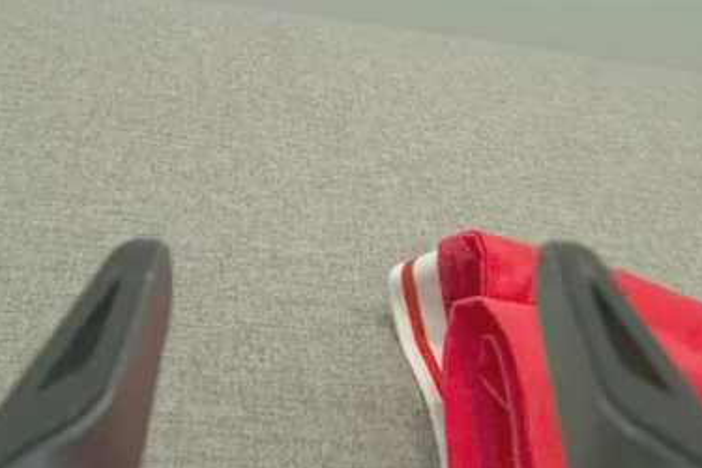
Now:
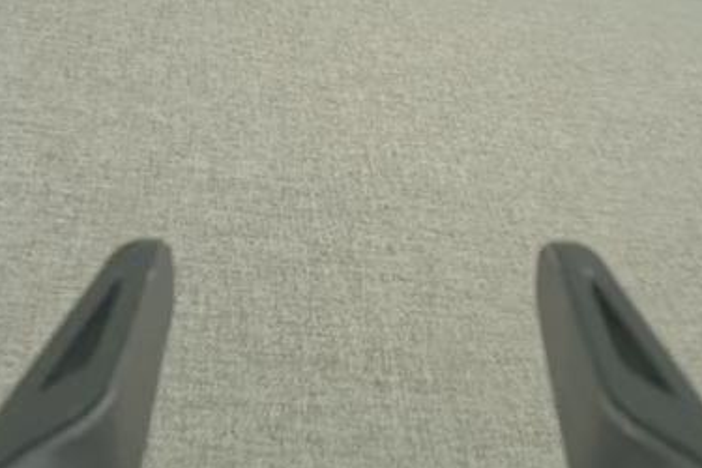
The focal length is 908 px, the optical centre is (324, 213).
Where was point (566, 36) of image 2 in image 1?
[576, 118]
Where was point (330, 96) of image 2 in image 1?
[369, 181]
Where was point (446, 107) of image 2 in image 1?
[468, 189]
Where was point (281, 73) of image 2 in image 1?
[328, 162]
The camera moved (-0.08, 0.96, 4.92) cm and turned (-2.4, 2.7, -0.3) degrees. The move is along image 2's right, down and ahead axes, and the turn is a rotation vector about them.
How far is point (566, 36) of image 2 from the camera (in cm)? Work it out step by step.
Same point in image 1: (576, 118)
Lens distortion: small
Without the rotation = (576, 118) rotated by (2.4, -2.7, 0.3) degrees = (532, 82)
Parallax in y = 82 - 36 = 46 px
Pixels from centre = 82 - 213 = -131 px
Depth = (focal length × move down - pixels from centre × move ahead) / parallax = (908 × 0.96 - (-131) × 4.92) / 46 = (871.68 - (-644.52)) / 46 = 1516.2 / 46 = 33.0 cm
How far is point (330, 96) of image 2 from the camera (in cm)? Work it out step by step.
Same point in image 1: (369, 181)
Lens distortion: small
Without the rotation = (369, 181) rotated by (2.4, -2.7, 0.3) degrees = (326, 143)
Parallax in y = 143 - 96 = 47 px
Pixels from centre = 143 - 213 = -70 px
Depth = (focal length × move down - pixels from centre × move ahead) / parallax = (908 × 0.96 - (-70) × 4.92) / 47 = (871.68 - (-344.4)) / 47 = 1216.08 / 47 = 25.9 cm
